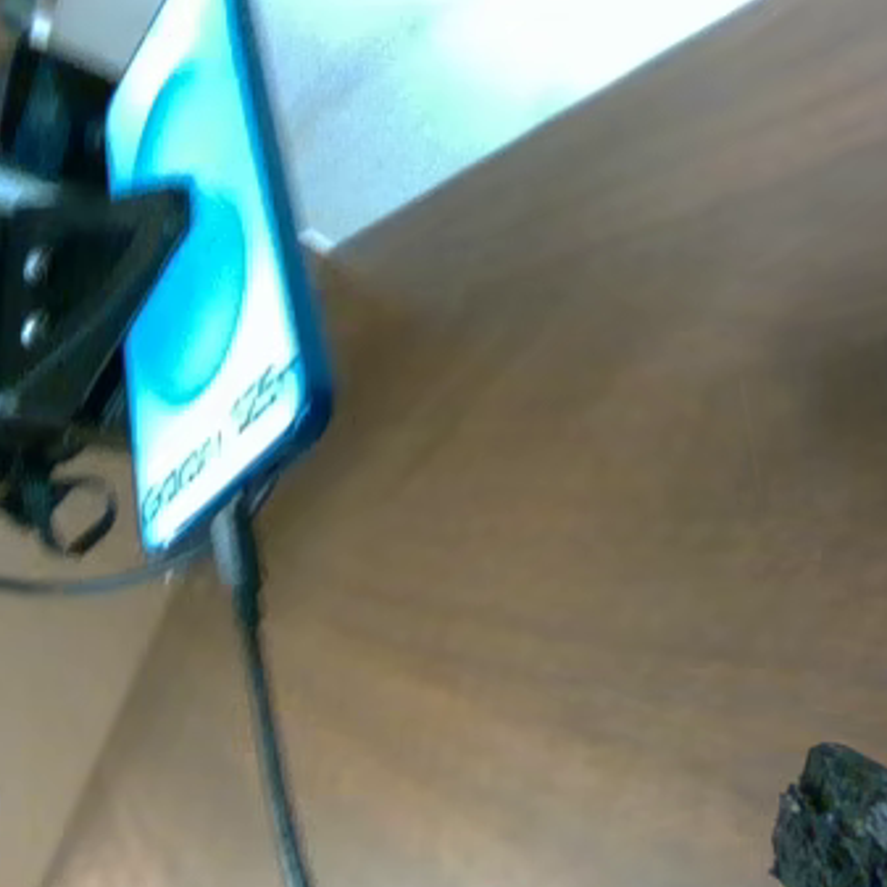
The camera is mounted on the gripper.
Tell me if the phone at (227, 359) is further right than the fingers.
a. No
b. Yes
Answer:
a
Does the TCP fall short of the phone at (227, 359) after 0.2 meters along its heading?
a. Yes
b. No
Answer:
b
